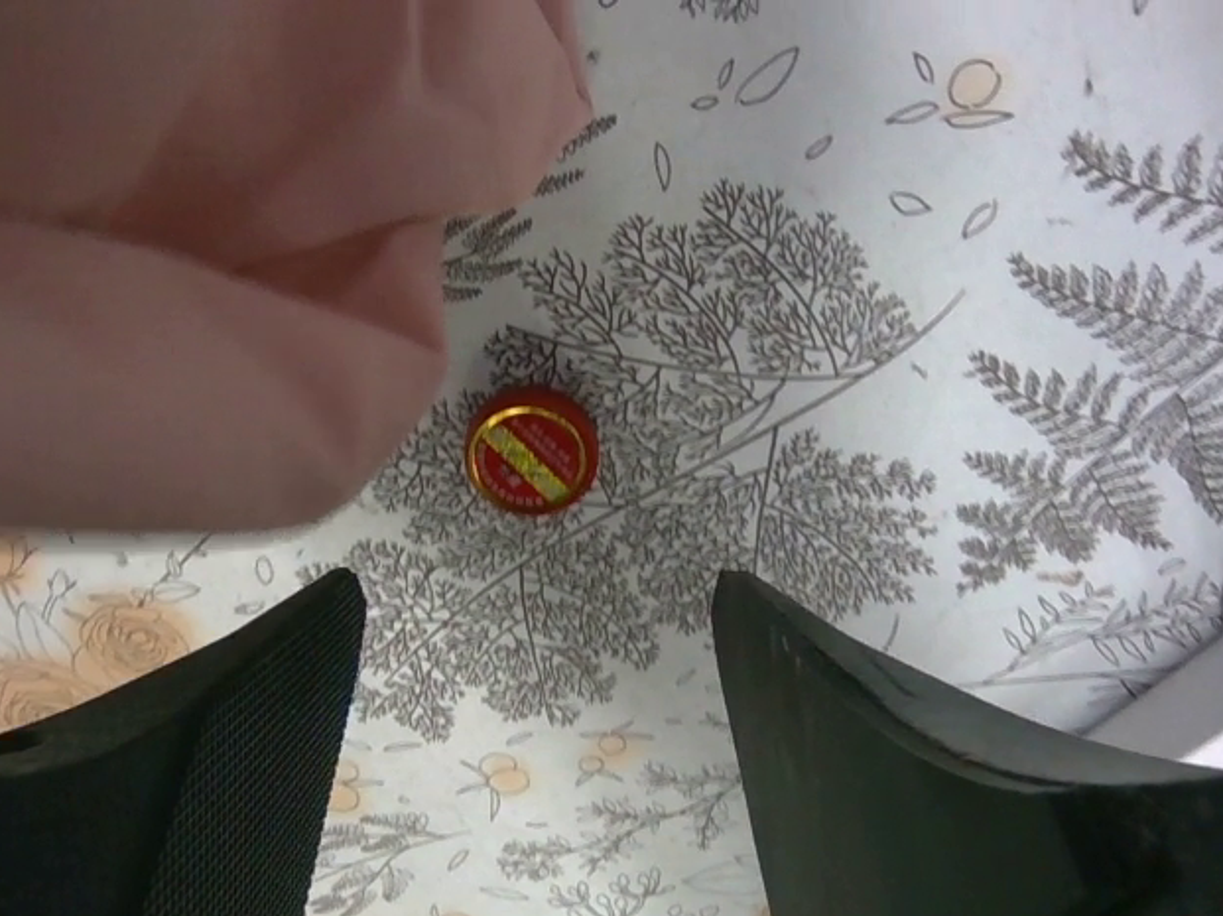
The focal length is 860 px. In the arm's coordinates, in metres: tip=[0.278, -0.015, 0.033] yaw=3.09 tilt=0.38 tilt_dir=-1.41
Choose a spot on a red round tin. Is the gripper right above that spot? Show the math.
Red round tin: at (530, 452)
Going straight down, the gripper lands at: (548, 517)
Gap right in the image: about -0.003 m
Gap up in the image: about 0.015 m
Image right, in the arm's axes = (cos(yaw), sin(yaw)) = (cos(3.09), sin(3.09)) = (-0.999, 0.052)
Image up, in the arm's axes = (-sin(yaw), cos(yaw)) = (-0.052, -0.999)
Move = gap right * image right + gap up * image up = -0.003 * (-0.999, 0.052) + 0.015 * (-0.052, -0.999) = (0.002, -0.015) m
New position = tip + move = (0.278, -0.015) + (0.002, -0.015) = (0.280, -0.030) m
Length of the move = sqrt(0.002^2 + (-0.015)^2) = 0.015 m
Lined up (within 0.02 m)? 0.015 < 0.02, so yes
